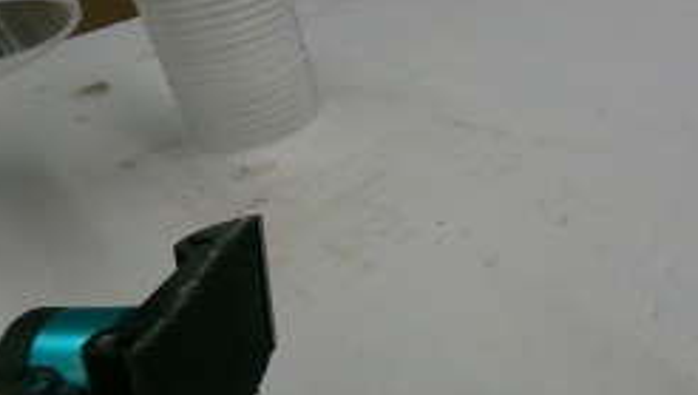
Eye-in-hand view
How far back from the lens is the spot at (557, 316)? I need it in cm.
17.2 centimetres
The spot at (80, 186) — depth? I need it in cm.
31.9 centimetres
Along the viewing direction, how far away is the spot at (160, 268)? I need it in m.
0.240 metres
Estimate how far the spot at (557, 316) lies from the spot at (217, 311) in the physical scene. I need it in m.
0.119 metres
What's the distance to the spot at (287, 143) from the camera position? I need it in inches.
12.2 inches
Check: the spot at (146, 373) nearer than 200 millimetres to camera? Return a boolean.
True
